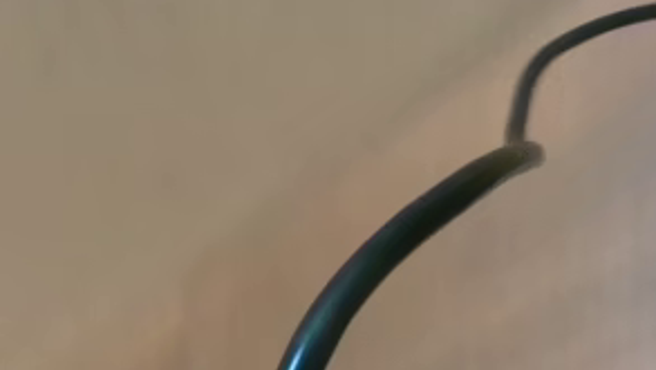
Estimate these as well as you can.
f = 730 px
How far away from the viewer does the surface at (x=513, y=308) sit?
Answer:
33.7 centimetres
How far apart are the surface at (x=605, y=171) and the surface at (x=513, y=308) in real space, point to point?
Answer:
7.3 centimetres
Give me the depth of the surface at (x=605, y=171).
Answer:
32.7 centimetres
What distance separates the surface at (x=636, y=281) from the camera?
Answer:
30.2 centimetres
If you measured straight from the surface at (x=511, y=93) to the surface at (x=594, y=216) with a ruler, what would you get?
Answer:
8.3 centimetres
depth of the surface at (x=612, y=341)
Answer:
30.1 centimetres
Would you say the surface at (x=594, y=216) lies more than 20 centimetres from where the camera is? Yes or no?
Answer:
yes
